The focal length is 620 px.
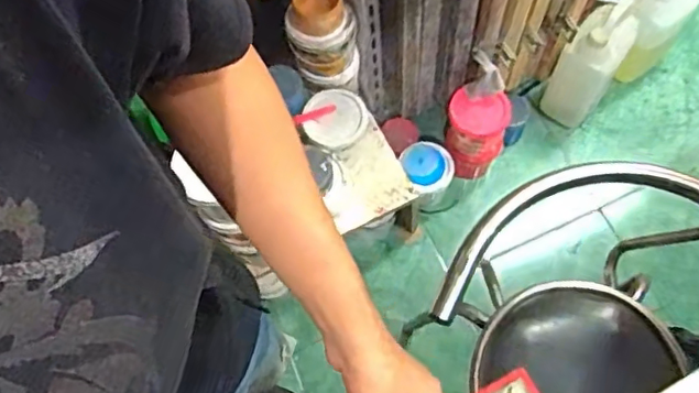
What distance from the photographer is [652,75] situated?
1634mm

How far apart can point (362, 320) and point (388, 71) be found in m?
0.977

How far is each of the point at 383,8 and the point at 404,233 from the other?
1.839 feet

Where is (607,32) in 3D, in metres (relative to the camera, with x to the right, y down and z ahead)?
(0.559, -0.356, 1.312)

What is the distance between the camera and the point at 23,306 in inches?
8.71

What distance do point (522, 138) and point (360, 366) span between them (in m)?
1.240

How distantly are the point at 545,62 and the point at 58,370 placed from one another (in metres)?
1.375

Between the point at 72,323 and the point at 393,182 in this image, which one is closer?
the point at 72,323

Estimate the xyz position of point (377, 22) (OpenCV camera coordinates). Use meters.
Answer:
(0.053, -0.331, 1.181)

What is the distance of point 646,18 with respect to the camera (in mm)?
1384

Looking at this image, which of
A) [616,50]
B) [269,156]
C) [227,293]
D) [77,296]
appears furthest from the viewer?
[616,50]

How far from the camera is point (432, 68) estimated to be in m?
1.377

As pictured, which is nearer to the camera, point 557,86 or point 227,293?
point 227,293

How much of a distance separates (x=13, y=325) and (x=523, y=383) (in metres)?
0.445

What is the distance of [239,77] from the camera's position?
40.5 cm

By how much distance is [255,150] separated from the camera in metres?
0.425

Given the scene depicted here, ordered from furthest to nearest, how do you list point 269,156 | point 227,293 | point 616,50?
point 616,50 > point 227,293 > point 269,156

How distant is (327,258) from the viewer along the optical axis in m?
0.455

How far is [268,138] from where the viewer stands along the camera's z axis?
1.411 feet

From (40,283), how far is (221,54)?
184 mm

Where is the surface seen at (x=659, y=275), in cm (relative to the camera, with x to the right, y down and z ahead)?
(79.6, 20.4, 155.2)

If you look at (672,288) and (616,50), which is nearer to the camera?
(616,50)

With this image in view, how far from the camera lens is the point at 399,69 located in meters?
1.358
